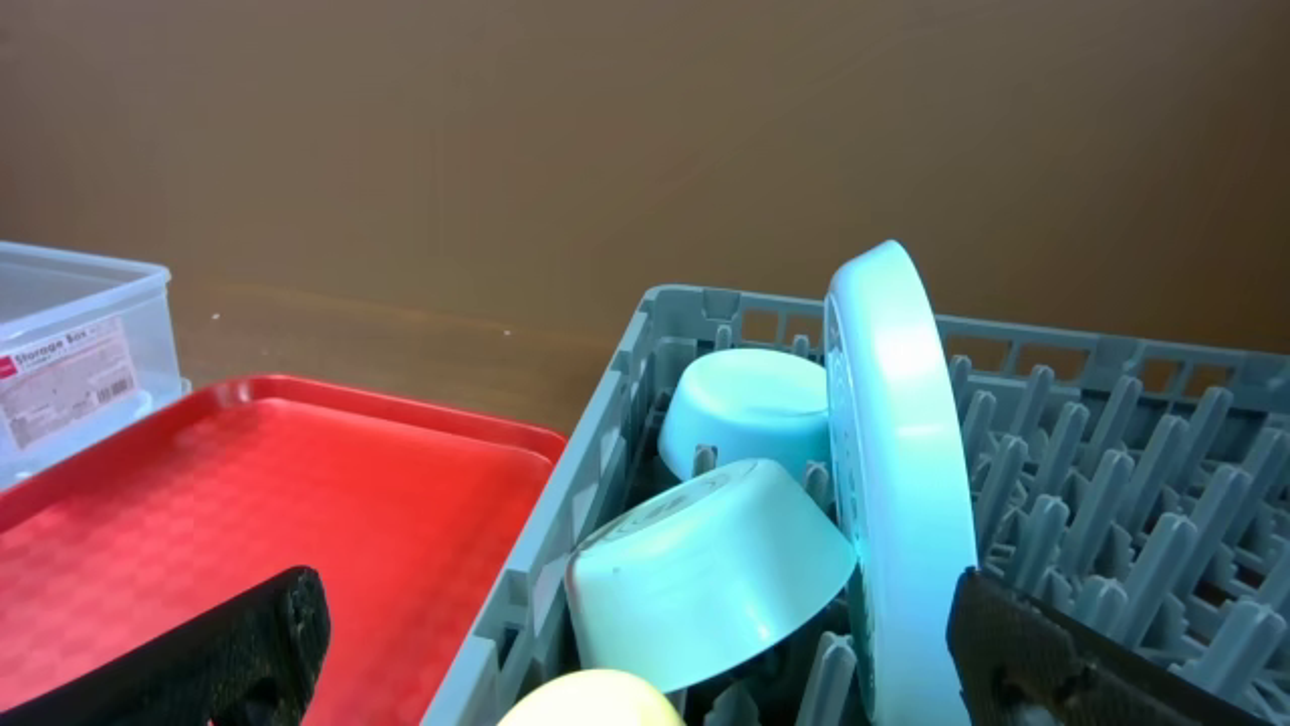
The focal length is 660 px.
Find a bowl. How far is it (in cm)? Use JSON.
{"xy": [718, 565], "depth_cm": 21.1}
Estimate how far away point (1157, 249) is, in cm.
51.1
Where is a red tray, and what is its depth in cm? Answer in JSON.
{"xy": [289, 472], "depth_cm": 41.7}
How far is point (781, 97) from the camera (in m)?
0.54
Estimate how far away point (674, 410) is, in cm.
36.9
